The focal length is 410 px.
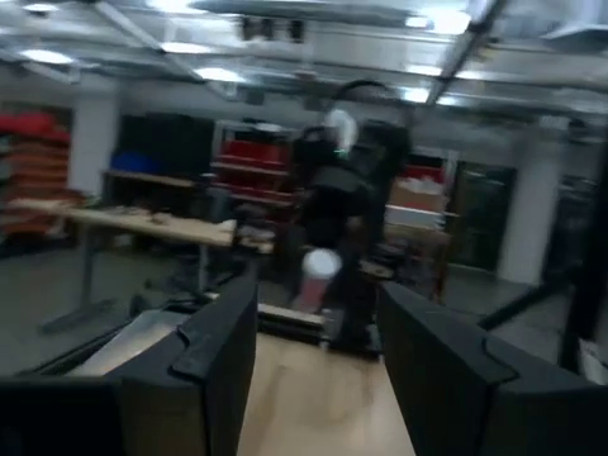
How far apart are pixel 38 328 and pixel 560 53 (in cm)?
464.7

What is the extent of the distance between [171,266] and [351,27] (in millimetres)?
2730

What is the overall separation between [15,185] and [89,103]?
5.265 ft

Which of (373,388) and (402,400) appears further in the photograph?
(373,388)

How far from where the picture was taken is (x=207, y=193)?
11.658 ft

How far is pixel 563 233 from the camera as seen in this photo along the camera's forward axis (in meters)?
4.73

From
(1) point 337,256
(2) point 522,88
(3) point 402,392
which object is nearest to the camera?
(3) point 402,392

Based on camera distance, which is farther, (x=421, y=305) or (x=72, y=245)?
(x=72, y=245)

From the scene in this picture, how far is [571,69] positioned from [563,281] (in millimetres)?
4113

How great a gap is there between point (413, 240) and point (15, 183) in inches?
149.96

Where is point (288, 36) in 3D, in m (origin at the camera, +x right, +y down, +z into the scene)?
(-0.151, -1.774, 3.794)

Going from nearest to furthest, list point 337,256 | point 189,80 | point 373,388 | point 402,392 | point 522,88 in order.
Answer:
point 402,392 < point 337,256 < point 373,388 < point 522,88 < point 189,80

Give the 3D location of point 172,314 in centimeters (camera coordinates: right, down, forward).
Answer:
(-23.6, 15.6, 72.3)

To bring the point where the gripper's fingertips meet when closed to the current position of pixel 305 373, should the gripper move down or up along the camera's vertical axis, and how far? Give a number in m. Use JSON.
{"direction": "down", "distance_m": 0.204}

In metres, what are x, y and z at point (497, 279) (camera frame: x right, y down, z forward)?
(2.316, 0.619, 5.007)

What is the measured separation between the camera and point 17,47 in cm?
467.6

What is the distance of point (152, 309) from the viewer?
0.70 meters

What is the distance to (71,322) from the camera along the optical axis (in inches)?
107.21

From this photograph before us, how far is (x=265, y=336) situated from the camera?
0.76 meters

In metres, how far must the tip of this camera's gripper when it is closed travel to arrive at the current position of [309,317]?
0.76

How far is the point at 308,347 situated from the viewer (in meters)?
0.74

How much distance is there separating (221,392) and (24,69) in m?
6.21

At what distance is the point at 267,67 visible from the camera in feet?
14.29

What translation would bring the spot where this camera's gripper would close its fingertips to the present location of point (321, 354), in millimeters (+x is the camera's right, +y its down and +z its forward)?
(23, 200, 604)

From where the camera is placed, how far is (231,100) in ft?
16.73

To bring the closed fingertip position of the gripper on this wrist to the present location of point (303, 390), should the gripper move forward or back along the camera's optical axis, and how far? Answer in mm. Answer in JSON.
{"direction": "forward", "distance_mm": 466}
